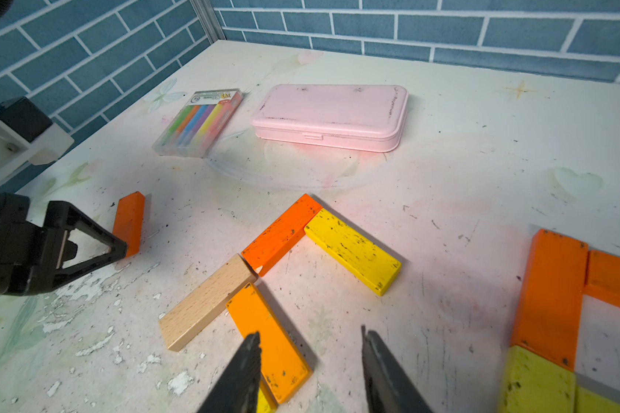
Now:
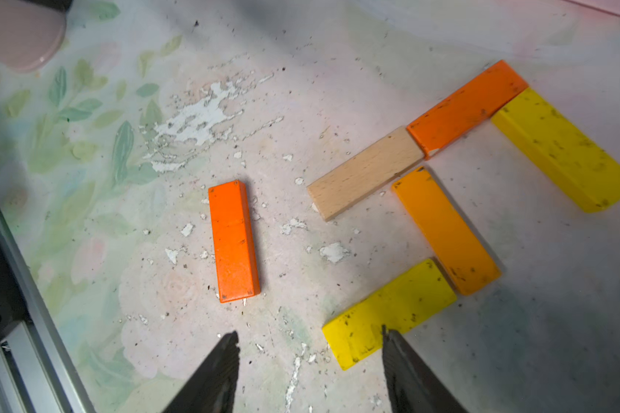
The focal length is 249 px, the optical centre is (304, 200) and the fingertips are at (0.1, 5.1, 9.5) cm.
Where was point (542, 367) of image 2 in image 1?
out of view
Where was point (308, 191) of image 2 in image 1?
[160, 324]
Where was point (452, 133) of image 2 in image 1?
[271, 251]
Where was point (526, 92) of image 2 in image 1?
[321, 212]
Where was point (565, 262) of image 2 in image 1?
[371, 347]
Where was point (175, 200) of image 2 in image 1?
[52, 358]
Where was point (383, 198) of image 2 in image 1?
[227, 318]
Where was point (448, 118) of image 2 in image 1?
[269, 241]
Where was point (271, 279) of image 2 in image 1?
out of view
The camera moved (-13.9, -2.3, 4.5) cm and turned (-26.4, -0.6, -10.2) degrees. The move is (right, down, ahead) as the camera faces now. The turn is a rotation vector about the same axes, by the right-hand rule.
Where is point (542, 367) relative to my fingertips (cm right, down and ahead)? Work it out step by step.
In image 1: out of view, so can't triangulate
Depth by eye ≈ 16.0 cm
Right of the camera ≈ 15.4 cm
Down from the camera ≈ 10.0 cm
From the fingertips = (right, down, depth) - fingertips = (15.4, 10.0, 16.0) - (0.1, 5.1, 9.5) = (15.3, 4.9, 6.5) cm
Would closing now pinch that exact spot? no
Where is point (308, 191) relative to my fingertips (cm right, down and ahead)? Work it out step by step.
In image 1: (160, 324)
Lens distortion: small
Without the rotation = (160, 324) rotated by (26.4, 0.6, 10.2) degrees = (167, 177)
Disparity in x = 167 - 308 = -141 px
Pixels from centre = 167 - 304 = -137 px
Depth = (focal length × move right - pixels from centre × move ahead) / disparity = (249 × (-13.9) - (-137) × 4.5) / (-141) = (-3461.1 - (-616.5)) / (-141) = -2844.6 / (-141) = 20.2 cm
Right of the camera = (x - centre x) × depth / focal length = (308 - 304) × 20.2 / 249 = 0.3 cm
Down from the camera = (y - centre y) × depth / focal length = (191 - 200) × 20.2 / 249 = -0.7 cm
From the fingertips = (right, down, depth) - fingertips = (0.3, -0.7, 20.2) - (0.1, 5.1, 9.5) = (0.2, -5.8, 10.7) cm
Would closing now pinch that exact spot? no
